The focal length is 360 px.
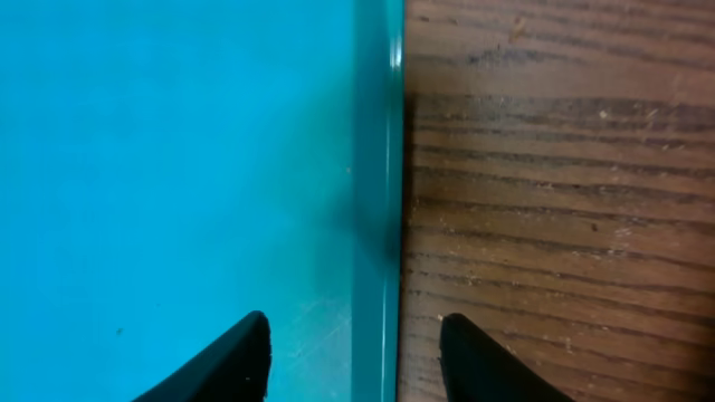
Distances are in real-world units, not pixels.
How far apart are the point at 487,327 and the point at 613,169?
0.211 feet

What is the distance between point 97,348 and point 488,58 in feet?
0.634

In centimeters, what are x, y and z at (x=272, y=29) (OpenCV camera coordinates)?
(-2.6, -5.5, 11.6)

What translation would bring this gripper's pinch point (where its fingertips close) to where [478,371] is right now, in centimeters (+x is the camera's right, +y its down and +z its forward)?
(2.4, -0.2, -2.7)

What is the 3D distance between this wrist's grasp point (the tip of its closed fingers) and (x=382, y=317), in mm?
37

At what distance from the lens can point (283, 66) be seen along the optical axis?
118 millimetres

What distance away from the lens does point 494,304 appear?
122mm

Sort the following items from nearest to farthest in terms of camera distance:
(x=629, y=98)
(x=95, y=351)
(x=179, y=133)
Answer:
(x=629, y=98), (x=179, y=133), (x=95, y=351)

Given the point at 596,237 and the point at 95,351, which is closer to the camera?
the point at 596,237

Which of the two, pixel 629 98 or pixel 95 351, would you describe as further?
pixel 95 351

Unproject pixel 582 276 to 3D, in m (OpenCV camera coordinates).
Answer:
(0.073, 0.025, 0.115)

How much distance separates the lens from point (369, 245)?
12.5cm

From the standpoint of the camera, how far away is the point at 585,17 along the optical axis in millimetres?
101

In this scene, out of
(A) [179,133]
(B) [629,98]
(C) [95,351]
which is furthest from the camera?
(C) [95,351]

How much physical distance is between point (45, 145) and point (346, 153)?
121 millimetres

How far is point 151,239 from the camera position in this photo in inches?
5.55

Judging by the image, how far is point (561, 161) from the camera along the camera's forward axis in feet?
0.359

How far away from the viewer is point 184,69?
4.90 inches

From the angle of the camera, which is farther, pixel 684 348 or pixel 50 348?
pixel 50 348

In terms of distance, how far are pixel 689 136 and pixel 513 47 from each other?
0.182ft

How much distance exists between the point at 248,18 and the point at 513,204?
10.4 cm

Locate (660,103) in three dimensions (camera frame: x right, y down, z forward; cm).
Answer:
(8.7, -2.7, 10.1)

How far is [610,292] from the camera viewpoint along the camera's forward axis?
0.114 m

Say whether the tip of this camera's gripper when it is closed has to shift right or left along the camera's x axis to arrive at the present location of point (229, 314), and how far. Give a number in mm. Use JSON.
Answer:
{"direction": "left", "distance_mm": 48}

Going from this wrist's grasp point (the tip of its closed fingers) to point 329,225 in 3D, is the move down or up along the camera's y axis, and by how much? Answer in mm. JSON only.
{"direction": "up", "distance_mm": 26}

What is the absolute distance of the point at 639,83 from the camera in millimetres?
101

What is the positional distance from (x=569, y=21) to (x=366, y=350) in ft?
0.407
